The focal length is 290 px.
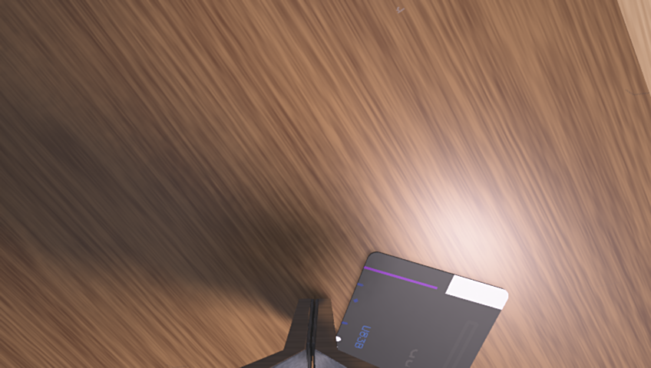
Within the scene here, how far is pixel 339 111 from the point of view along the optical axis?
9.0 centimetres

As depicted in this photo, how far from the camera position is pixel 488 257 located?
103mm

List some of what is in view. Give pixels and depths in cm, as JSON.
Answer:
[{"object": "card", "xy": [417, 315], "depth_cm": 10.7}]

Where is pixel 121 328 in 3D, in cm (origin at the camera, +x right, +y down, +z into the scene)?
(-7.4, 5.2, 10.7)

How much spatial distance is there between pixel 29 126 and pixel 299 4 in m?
0.088

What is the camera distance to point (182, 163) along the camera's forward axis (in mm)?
93

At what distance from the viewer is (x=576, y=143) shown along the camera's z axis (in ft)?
0.308

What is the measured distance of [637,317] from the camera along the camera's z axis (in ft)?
0.364

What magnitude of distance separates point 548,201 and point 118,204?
0.141 meters

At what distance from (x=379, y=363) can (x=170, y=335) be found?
79mm

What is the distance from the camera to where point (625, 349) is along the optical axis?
0.375 ft

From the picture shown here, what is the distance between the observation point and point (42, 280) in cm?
10.1

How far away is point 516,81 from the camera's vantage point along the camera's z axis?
0.291 ft

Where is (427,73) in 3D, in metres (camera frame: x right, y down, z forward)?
(0.030, -0.033, 0.088)
